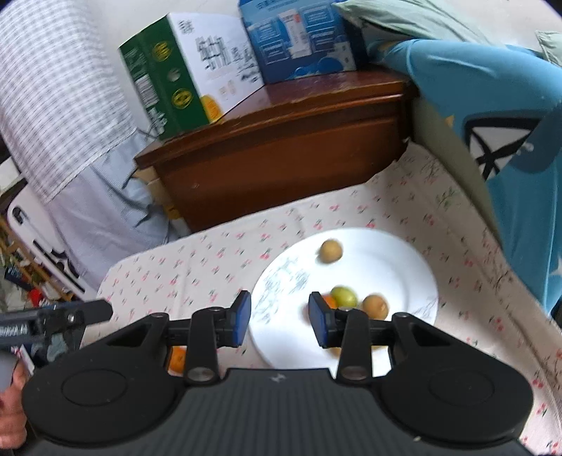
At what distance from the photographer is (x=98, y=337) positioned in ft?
1.095

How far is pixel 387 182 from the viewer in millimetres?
379

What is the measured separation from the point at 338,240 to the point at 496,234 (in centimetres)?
19.6

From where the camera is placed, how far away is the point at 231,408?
4.5 centimetres

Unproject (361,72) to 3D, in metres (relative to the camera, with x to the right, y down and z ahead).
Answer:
(0.157, -0.307, 0.404)

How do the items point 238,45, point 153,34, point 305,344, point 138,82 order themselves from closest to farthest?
point 305,344, point 153,34, point 138,82, point 238,45

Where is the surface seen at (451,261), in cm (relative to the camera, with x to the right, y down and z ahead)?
(19.6, 2.9, 25.0)

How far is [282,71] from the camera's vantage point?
1.738ft

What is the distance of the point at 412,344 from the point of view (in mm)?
65

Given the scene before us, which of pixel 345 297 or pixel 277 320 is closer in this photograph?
pixel 345 297

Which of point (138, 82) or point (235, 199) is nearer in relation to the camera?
point (138, 82)

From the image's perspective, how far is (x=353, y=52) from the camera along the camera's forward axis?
16.72 inches

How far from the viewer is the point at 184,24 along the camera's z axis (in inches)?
11.14

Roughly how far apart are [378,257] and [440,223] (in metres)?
0.090

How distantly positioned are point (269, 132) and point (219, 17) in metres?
0.293

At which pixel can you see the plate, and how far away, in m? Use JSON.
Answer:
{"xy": [386, 267], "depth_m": 0.284}

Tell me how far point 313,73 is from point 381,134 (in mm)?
257

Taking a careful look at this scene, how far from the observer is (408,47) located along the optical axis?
27.2cm
